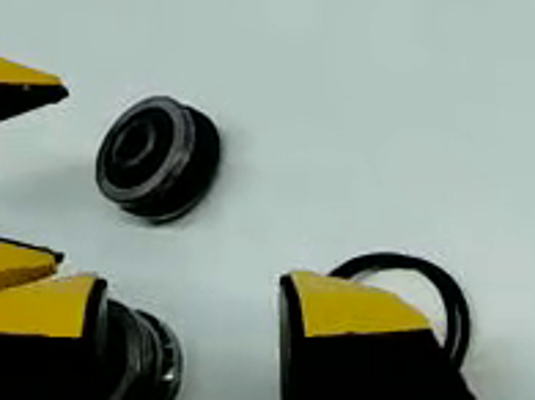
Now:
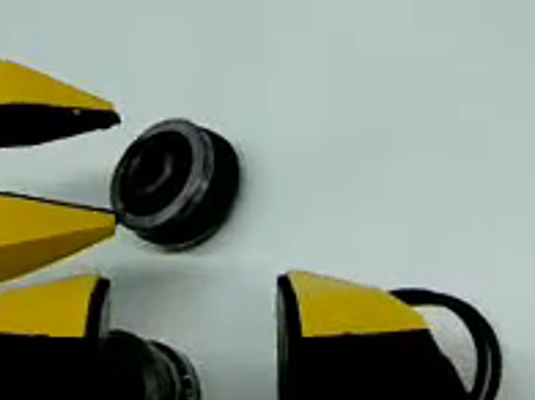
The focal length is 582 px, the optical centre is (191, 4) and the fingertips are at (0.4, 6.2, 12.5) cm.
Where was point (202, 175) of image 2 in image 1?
[183, 149]
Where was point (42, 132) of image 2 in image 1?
out of view
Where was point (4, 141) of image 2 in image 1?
out of view
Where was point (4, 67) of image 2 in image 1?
out of view
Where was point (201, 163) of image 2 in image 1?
[182, 137]
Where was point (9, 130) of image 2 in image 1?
out of view
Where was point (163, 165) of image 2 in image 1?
[146, 140]
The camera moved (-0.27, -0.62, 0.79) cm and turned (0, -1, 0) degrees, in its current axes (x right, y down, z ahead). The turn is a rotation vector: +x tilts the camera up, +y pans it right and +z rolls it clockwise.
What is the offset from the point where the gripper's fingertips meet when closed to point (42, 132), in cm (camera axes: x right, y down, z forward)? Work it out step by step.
In image 1: out of view, so can't triangulate
Depth by eye ≈ 18.0 cm
Right of the camera ≈ -4.8 cm
Down from the camera ≈ 4.1 cm
Offset = (right, down, depth) - fingertips = (-4.8, 4.1, 18.0) - (0.4, 6.2, 12.5) = (-5.2, -2.1, 5.5) cm
Between the fingers? no
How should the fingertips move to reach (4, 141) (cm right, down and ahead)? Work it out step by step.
In image 1: out of view, so can't triangulate
Depth by eye ≈ 18.1 cm
Right of the camera ≈ -6.2 cm
Down from the camera ≈ 4.5 cm
Offset = (right, down, depth) - fingertips = (-6.2, 4.5, 18.1) - (0.4, 6.2, 12.5) = (-6.6, -1.7, 5.6) cm
Between the fingers? no
